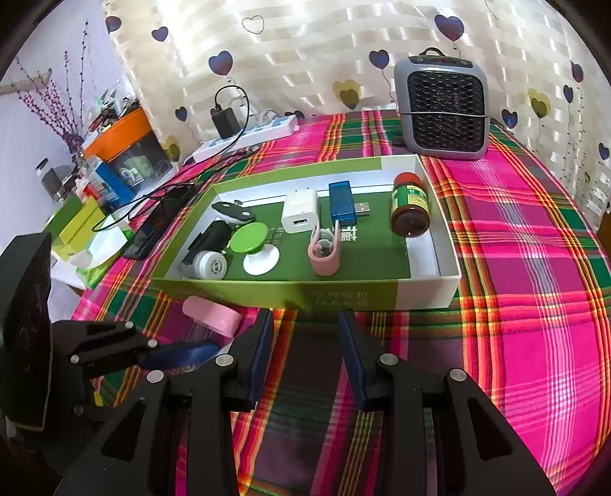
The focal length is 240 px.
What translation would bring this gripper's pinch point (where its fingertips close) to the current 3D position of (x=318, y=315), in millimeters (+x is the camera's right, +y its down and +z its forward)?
(9, 4, 27)

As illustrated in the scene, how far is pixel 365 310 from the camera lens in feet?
0.478

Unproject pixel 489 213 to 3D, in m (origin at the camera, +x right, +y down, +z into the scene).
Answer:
(0.173, -0.040, 0.167)

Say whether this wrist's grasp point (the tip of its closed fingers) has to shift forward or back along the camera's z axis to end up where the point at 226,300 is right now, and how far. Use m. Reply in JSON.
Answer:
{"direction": "forward", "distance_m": 0.041}

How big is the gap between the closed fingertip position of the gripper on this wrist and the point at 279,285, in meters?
0.026

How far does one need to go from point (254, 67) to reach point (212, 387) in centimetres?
56.9

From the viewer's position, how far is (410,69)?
17.4 cm

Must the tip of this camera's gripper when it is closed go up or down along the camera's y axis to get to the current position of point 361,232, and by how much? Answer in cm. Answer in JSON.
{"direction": "up", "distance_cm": 5.7}

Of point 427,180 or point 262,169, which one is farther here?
point 262,169

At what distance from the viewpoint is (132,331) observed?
5.12 inches

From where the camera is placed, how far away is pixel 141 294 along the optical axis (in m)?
0.226

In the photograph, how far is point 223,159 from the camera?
40.6 cm

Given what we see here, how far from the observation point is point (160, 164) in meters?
0.512

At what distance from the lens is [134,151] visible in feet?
1.439

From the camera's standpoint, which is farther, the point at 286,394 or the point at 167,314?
the point at 167,314

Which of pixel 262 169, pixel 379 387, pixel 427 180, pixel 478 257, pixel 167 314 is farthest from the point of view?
pixel 262 169

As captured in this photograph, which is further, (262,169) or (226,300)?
(262,169)

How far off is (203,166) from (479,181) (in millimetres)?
505

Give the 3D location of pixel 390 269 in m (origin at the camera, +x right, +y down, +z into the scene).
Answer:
(0.063, 0.010, 0.163)

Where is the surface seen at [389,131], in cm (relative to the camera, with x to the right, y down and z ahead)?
(14.2, -20.7, 33.2)

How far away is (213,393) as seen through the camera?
0.199ft

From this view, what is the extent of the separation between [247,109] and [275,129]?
0.514 ft

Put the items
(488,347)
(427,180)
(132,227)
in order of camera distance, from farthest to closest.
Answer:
1. (132,227)
2. (427,180)
3. (488,347)

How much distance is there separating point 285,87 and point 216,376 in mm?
552

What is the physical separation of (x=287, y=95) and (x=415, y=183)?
42.8cm

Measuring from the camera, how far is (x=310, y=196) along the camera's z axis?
21.4cm

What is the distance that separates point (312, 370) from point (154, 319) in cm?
16.8
